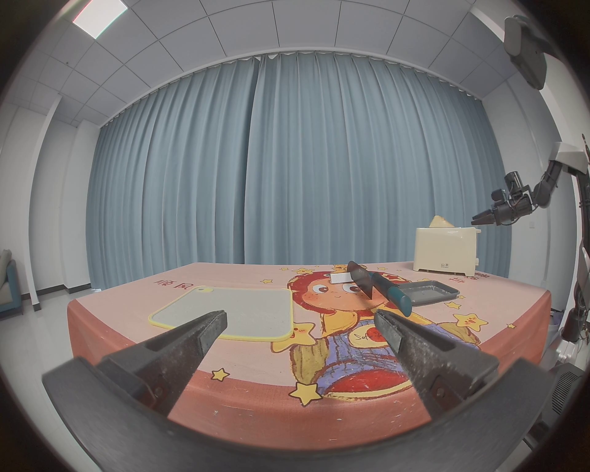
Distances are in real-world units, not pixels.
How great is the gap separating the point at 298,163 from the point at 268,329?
114.8 cm

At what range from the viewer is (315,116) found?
44.80 inches

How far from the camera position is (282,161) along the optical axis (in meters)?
1.17

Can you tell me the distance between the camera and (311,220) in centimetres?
114.3

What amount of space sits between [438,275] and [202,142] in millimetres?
1793

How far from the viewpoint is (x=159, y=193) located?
122.2cm

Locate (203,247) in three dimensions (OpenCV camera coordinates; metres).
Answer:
(-0.737, 0.103, 1.197)

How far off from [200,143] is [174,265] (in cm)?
110.9

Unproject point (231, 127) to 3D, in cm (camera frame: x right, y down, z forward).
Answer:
(-54.9, -94.2, 118.7)

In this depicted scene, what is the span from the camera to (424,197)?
1.08 metres

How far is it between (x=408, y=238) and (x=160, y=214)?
217.5 centimetres

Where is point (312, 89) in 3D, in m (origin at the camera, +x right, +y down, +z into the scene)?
(0.171, -1.328, 1.142)

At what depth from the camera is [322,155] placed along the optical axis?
1.13 m

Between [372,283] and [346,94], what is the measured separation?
5.318 feet

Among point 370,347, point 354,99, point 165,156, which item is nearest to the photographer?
point 370,347

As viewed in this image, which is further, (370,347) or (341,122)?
(341,122)

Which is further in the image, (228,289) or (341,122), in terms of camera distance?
(341,122)

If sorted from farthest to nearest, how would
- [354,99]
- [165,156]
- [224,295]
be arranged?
[165,156] → [354,99] → [224,295]

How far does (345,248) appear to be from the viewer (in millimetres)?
1131

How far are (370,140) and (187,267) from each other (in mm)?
1478

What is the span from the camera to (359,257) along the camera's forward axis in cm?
113.2

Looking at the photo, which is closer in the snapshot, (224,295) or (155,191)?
(224,295)

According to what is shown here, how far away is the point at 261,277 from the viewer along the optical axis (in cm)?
49.1
